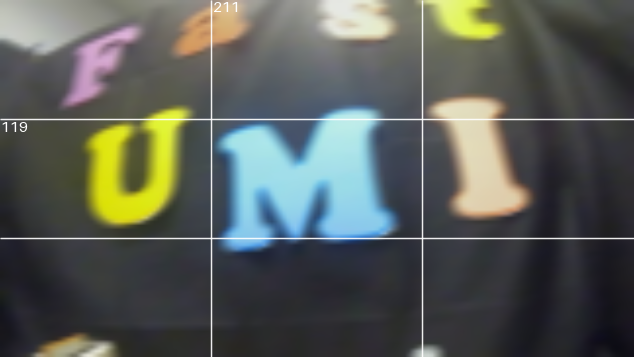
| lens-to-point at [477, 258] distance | 0.581 m |
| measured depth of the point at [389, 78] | 0.724 m |
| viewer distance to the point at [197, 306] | 0.624 m |
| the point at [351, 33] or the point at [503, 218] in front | The point at [503, 218] |
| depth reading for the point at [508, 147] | 0.641 m |
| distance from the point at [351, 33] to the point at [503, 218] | 0.600 m |
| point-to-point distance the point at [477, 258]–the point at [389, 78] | 0.471 m |
